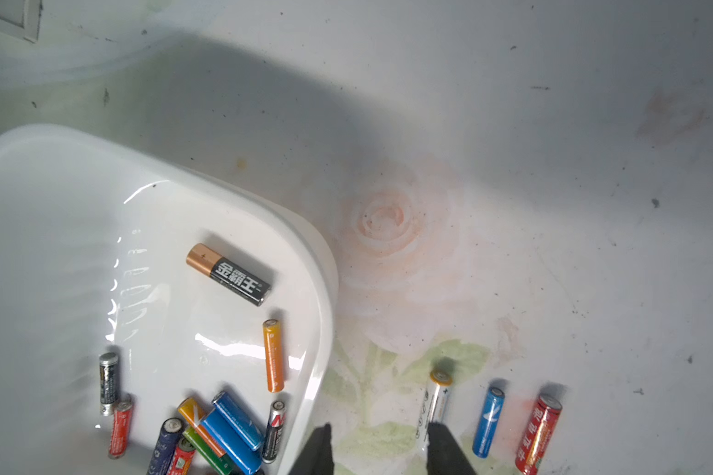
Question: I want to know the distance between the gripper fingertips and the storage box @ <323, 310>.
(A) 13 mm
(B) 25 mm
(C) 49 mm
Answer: (C) 49 mm

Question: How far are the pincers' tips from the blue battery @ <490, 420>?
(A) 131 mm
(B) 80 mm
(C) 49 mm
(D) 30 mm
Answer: (A) 131 mm

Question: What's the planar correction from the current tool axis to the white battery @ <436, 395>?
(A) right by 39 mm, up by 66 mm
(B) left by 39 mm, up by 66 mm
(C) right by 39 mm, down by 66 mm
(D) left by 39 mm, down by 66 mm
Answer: (C) right by 39 mm, down by 66 mm

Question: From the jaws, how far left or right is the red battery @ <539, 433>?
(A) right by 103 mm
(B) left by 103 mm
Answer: (A) right by 103 mm

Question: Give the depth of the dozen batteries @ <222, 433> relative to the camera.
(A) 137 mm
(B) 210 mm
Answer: (B) 210 mm

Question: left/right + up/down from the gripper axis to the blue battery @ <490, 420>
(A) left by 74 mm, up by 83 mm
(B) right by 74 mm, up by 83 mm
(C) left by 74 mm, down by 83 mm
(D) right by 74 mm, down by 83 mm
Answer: (D) right by 74 mm, down by 83 mm

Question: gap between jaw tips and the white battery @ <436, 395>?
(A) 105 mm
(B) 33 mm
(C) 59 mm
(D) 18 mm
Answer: (A) 105 mm

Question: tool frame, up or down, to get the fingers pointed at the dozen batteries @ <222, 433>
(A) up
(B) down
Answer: (B) down

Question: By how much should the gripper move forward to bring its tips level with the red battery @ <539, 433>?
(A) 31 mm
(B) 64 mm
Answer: (B) 64 mm

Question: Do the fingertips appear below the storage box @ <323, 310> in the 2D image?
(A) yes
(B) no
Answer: (A) yes

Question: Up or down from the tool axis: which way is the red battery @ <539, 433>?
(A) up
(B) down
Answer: (B) down

